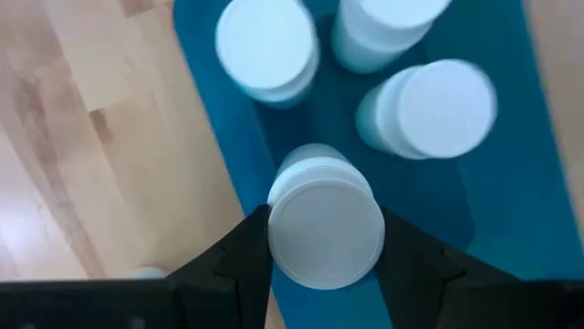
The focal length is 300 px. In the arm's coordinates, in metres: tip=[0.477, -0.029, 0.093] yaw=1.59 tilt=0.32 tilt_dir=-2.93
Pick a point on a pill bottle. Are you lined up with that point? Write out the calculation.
Pill bottle: at (326, 229)
Going straight down, the gripper lands at: (321, 218)
Gap right in the image ~ 0.001 m
Gap up in the image ~ -0.001 m
Image right, in the arm's axes = (cos(yaw), sin(yaw)) = (cos(1.59), sin(1.59)) = (-0.019, 1.000)
Image up, in the arm's axes = (-sin(yaw), cos(yaw)) = (-1.000, -0.019)
Move = gap right * image right + gap up * image up = 0.001 * (-0.019, 1.000) + (-0.001) * (-1.000, -0.019) = (0.001, 0.001) m
Goal = tip + move = (0.477, -0.029) + (0.001, 0.001) = (0.478, -0.028) m
Length of the move = sqrt(0.001**2 + 0.001**2) = 0.001 m
Lined up (within 0.02 m)? 0.001 < 0.02, so yes
